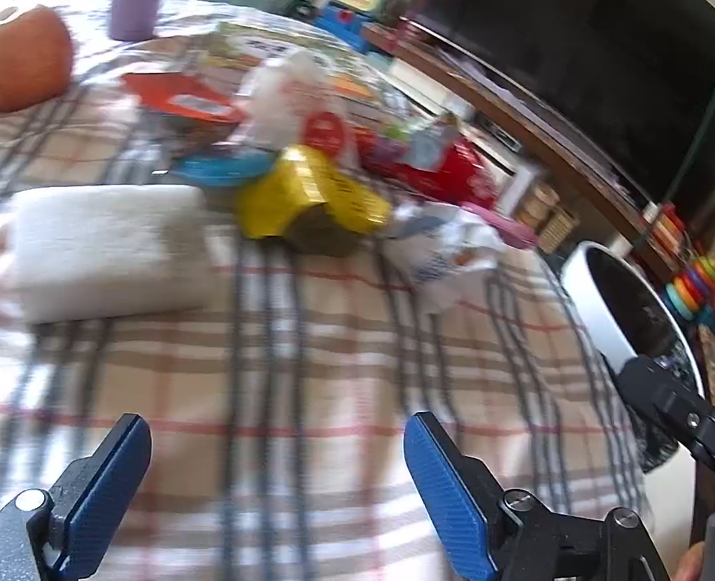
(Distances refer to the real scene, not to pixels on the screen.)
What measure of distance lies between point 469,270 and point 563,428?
0.112 m

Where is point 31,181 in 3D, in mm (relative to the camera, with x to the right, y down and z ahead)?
(-168, -62, 162)

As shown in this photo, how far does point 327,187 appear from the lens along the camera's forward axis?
0.183m

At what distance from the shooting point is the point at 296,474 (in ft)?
0.447

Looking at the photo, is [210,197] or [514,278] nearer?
[210,197]

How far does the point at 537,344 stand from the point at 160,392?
22.9cm

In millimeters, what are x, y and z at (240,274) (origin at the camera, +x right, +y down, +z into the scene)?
(-53, -7, 181)

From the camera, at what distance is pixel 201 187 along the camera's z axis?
0.215 m

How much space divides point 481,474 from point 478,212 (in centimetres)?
17.8

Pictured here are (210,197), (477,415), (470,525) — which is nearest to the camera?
(470,525)

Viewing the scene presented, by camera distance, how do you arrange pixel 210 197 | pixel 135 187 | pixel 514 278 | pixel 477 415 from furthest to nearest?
1. pixel 514 278
2. pixel 210 197
3. pixel 477 415
4. pixel 135 187

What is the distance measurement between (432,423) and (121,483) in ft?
0.268

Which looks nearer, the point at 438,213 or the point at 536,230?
the point at 438,213

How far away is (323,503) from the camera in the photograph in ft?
0.436

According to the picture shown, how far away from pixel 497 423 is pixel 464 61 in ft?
4.766

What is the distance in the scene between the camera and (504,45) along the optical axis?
1.195 metres

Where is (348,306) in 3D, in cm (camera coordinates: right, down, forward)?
(-0.4, 0.7, 19.3)

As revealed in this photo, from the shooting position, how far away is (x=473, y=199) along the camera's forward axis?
26.9cm

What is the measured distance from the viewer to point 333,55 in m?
0.422

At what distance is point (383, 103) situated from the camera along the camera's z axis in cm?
44.9

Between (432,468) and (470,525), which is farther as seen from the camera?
(432,468)

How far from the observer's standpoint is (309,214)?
184 millimetres

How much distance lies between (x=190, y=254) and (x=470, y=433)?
0.147 metres
